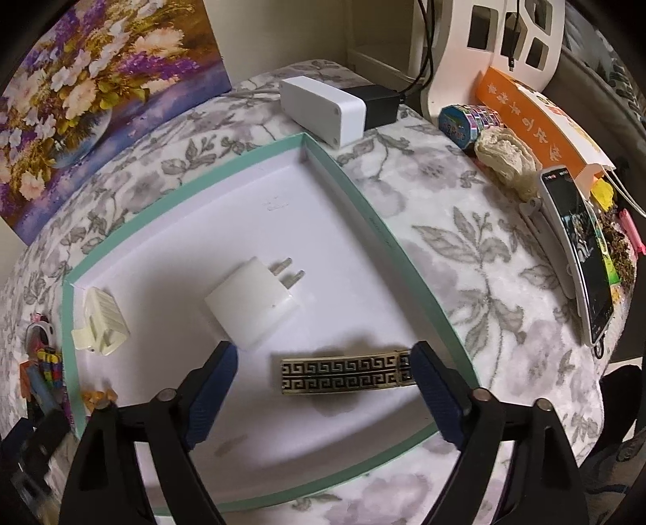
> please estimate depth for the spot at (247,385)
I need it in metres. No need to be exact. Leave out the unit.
0.14
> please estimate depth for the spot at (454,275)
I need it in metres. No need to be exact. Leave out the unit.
0.16
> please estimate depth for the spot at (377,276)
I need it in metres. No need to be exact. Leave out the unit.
0.16
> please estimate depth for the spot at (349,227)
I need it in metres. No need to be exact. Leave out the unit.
0.18
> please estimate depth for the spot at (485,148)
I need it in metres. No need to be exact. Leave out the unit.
0.19
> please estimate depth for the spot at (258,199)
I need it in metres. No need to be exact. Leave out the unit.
0.20
